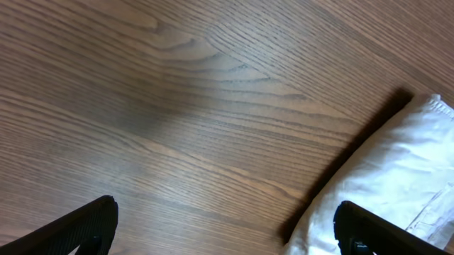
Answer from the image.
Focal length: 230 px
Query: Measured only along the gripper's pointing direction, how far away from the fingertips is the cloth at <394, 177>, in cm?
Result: Roughly 16.9 centimeters ahead of the tips.
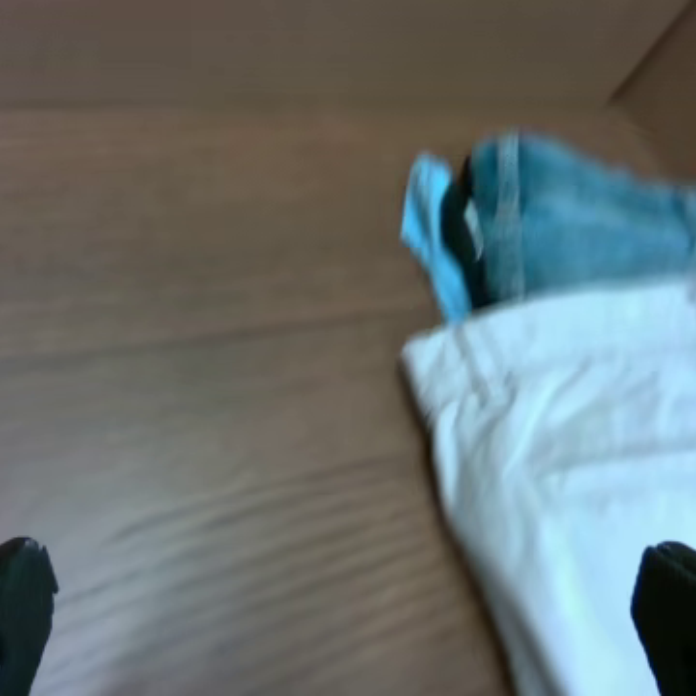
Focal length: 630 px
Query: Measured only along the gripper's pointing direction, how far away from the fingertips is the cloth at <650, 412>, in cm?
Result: Roughly 20.0 centimeters ahead of the tips.
